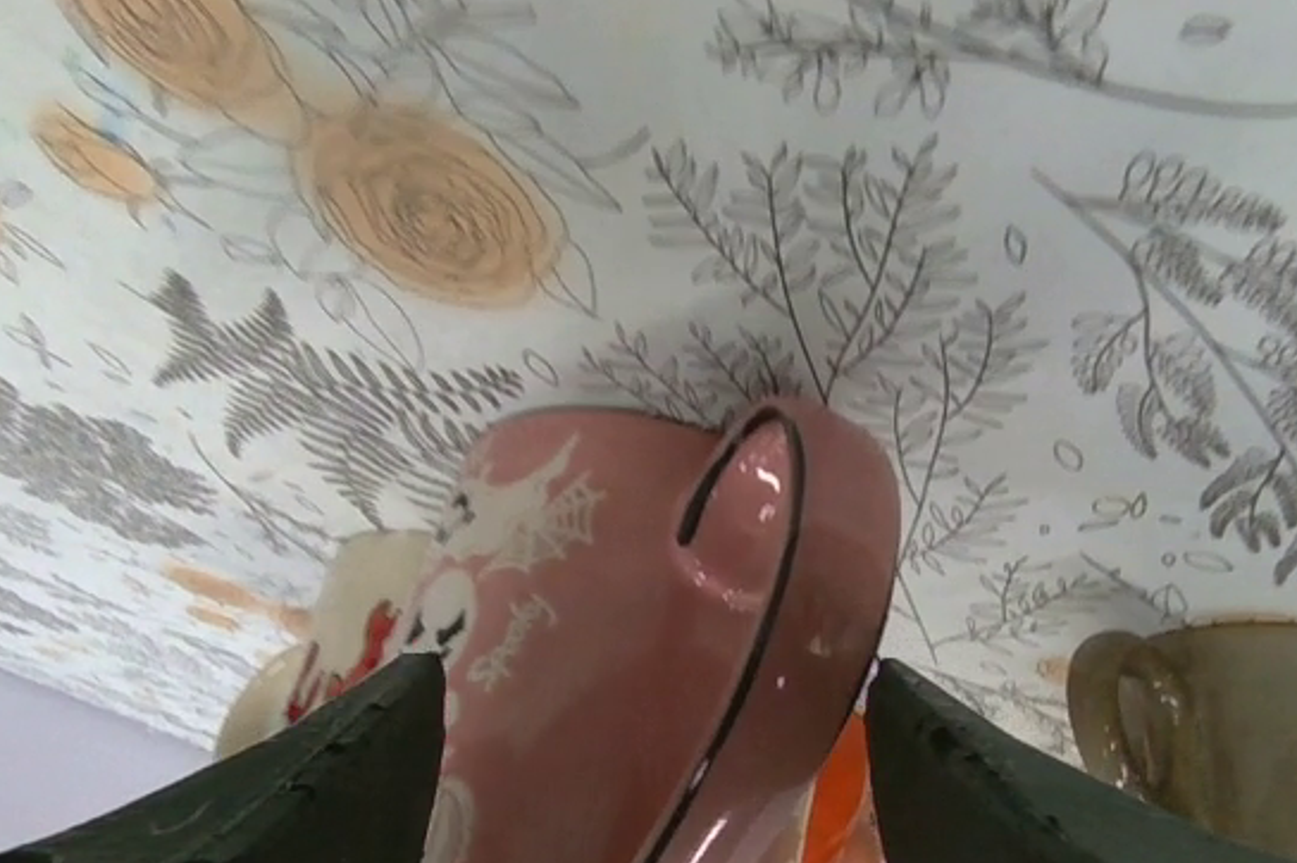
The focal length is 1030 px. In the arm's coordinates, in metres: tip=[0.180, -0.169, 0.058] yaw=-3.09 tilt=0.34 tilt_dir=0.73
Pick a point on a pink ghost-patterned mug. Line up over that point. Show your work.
Pink ghost-patterned mug: pixel (604, 764)
Spot straight below the gripper: (692, 522)
Gap right in the picture ≈ -0.004 m
Gap up in the picture ≈ -0.010 m
Picture right, in the arm's axes = (cos(yaw), sin(yaw)) = (cos(-3.09), sin(-3.09)) = (-0.999, -0.052)
Picture up, in the arm's axes = (-sin(yaw), cos(yaw)) = (0.052, -0.999)
Move = gap right × picture right + gap up × picture up = -0.004 × (-0.999, -0.052) + (-0.010) × (0.052, -0.999) = (0.003, 0.010) m
Target = tip + move = (0.180, -0.169) + (0.003, 0.010) = (0.183, -0.159) m
Distance to move = √(0.003² + 0.010²) = 0.010 m
Lined up before the move (within 0.02 m)? 0.010 < 0.02, so yes
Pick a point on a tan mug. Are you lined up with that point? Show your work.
Tan mug: pixel (1295, 728)
Spot straight below the gripper: (692, 522)
Gap right in the picture ≈ 0.111 m
Gap up in the picture ≈ -0.036 m
Picture right, in the arm's axes = (cos(yaw), sin(yaw)) = (cos(-3.09), sin(-3.09)) = (-0.999, -0.052)
Picture up, in the arm's axes = (-sin(yaw), cos(yaw)) = (0.052, -0.999)
Move = gap right × picture right + gap up × picture up = 0.111 × (-0.999, -0.052) + (-0.036) × (0.052, -0.999) = (-0.113, 0.030) m
Target = tip + move = (0.180, -0.169) + (-0.113, 0.030) = (0.067, -0.139) m
Distance to move = √((-0.113)² + 0.030²) = 0.117 m
Lined up (within 0.02 m)? 0.117 ≥ 0.02, so no
